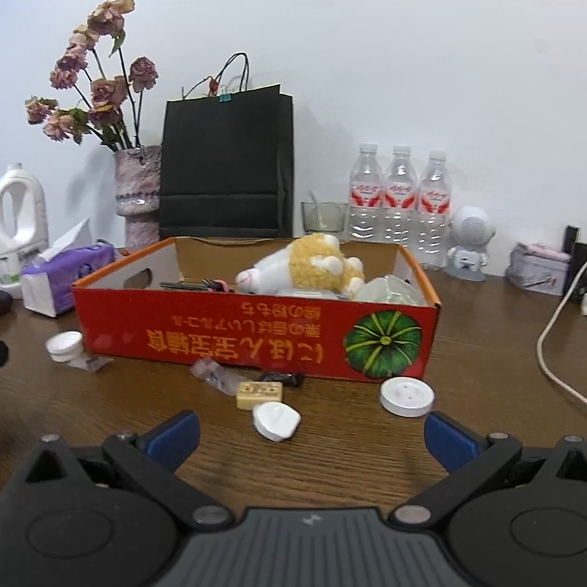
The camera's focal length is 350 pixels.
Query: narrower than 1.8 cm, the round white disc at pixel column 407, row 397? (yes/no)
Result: no
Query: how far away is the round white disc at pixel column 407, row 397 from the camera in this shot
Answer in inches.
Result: The round white disc at pixel column 407, row 397 sits about 9.7 in away.
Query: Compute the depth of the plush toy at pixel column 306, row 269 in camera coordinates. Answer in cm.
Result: That's 32.9 cm.
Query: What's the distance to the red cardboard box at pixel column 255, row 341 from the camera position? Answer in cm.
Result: The camera is 26.9 cm from the red cardboard box at pixel column 255, row 341.
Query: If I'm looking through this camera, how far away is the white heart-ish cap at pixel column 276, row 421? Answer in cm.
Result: About 21.7 cm.
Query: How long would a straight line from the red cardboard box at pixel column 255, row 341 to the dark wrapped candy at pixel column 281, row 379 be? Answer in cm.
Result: That's roughly 3.6 cm.
